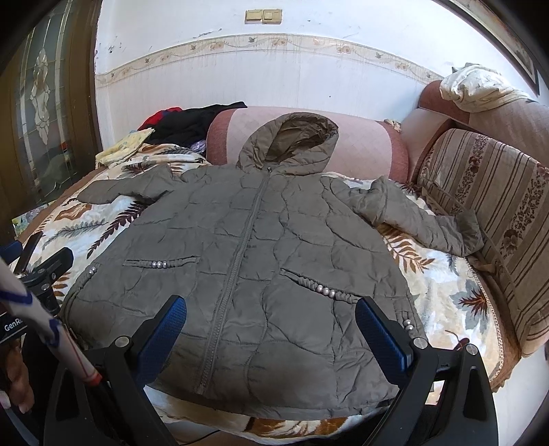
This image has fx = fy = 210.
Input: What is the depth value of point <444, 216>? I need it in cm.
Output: The estimated depth of point <444, 216> from the camera is 46.0 cm.
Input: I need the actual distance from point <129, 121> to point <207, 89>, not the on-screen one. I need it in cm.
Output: The distance of point <129, 121> from point <207, 89> is about 55.6 cm.
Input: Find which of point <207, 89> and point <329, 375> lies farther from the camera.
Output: Comparing point <207, 89> with point <329, 375>, the object at greater depth is point <207, 89>.
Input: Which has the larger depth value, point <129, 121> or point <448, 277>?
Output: Of point <129, 121> and point <448, 277>, the one farther from the camera is point <129, 121>.
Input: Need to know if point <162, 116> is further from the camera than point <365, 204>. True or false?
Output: True.
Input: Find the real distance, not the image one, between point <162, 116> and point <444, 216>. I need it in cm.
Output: In the real scene, point <162, 116> and point <444, 216> are separated by 123.1 cm, point to point.
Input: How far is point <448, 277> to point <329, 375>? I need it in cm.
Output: distance from point <448, 277> to point <329, 375> is roughly 35.2 cm
